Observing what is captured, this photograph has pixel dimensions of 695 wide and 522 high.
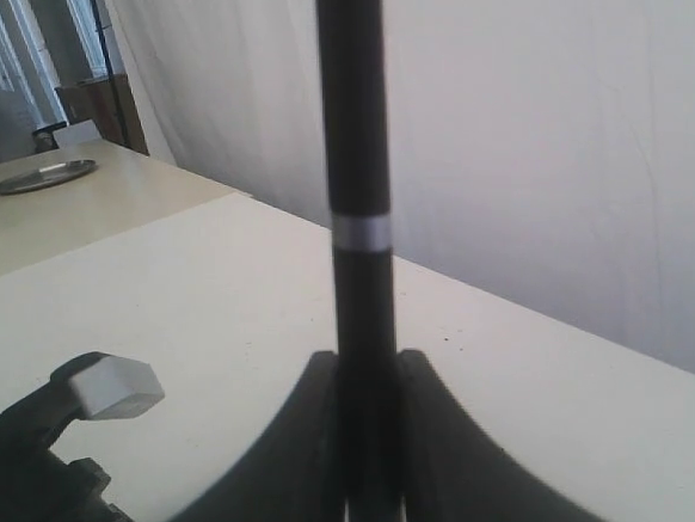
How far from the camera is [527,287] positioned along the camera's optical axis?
2.045 ft

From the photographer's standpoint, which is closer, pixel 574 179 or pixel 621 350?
pixel 621 350

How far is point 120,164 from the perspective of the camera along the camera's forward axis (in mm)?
1727

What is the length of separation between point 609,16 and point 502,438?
12.22 inches

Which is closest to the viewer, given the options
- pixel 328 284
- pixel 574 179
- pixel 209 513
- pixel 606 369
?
pixel 209 513

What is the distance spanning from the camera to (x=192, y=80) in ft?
4.683

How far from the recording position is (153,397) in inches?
13.56

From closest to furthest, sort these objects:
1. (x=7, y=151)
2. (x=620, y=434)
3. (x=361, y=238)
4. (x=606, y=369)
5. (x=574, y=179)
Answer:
(x=361, y=238), (x=620, y=434), (x=606, y=369), (x=574, y=179), (x=7, y=151)

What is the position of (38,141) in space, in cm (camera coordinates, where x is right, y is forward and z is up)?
(-162.1, 312.8, 63.0)

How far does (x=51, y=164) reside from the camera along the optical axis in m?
1.906

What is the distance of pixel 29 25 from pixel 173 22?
2793 millimetres

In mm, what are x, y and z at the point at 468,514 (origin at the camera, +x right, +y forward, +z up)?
(13, 66, -28)

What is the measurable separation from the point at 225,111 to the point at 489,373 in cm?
100.6

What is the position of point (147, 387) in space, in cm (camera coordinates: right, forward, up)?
(-11.1, 33.3, -7.0)

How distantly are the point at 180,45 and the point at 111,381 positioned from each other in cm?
127.5

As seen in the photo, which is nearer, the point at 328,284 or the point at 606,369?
the point at 606,369

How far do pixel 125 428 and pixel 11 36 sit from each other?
3987 mm

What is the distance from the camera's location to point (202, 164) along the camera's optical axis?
1642 millimetres

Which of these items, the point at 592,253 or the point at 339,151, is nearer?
the point at 339,151

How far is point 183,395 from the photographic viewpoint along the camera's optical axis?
50.8 centimetres

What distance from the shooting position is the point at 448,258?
730mm

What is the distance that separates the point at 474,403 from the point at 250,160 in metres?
0.938

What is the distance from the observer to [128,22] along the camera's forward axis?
1828mm
